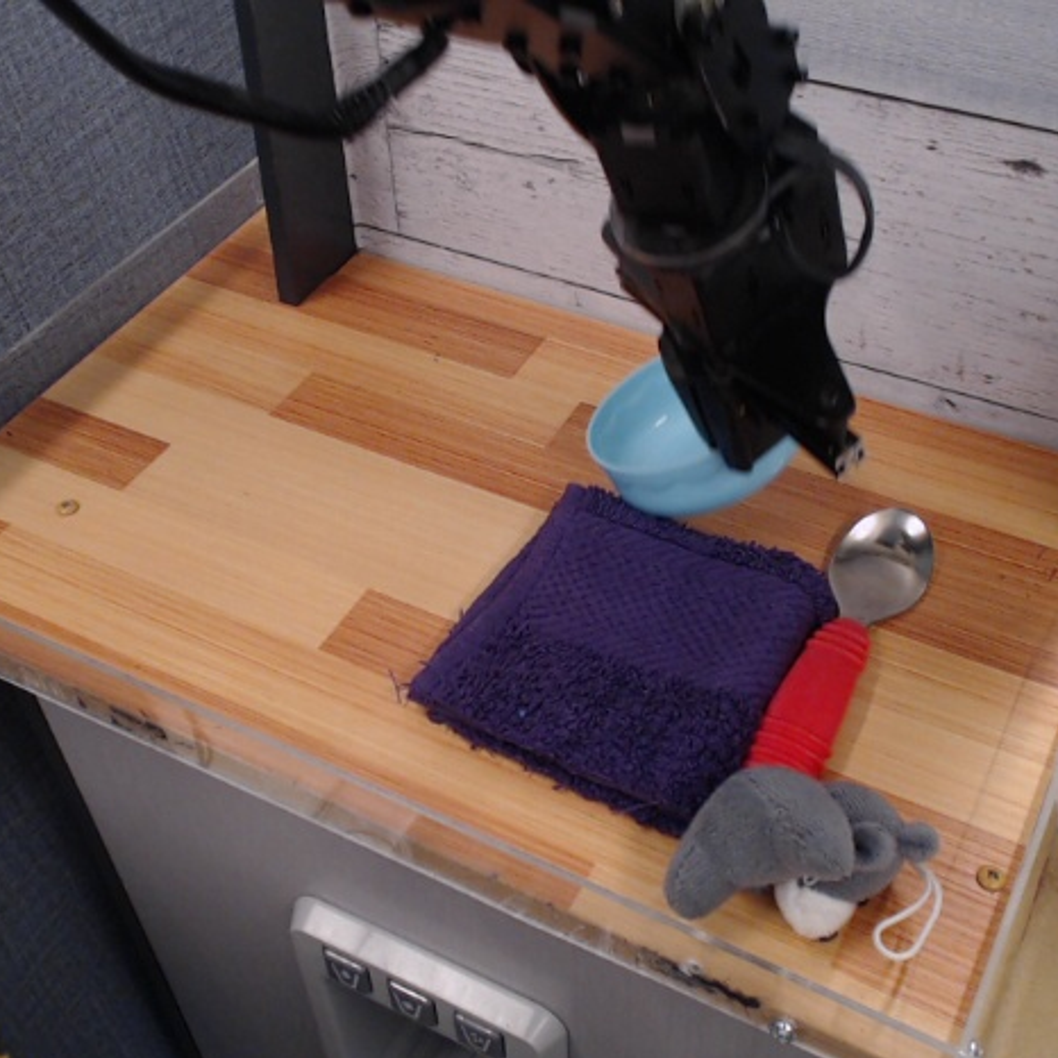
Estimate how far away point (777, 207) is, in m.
0.342
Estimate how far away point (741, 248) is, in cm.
33.5
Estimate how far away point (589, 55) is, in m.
0.271
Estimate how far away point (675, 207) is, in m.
0.329
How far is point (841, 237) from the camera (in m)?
0.366
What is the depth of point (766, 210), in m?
0.337
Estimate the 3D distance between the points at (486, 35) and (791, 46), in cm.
8.8
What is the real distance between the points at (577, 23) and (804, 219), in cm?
11.8
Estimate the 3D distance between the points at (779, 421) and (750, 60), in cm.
11.3
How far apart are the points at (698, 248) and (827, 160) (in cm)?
4.2
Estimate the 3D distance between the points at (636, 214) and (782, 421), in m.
0.080
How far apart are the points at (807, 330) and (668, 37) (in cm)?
11.3
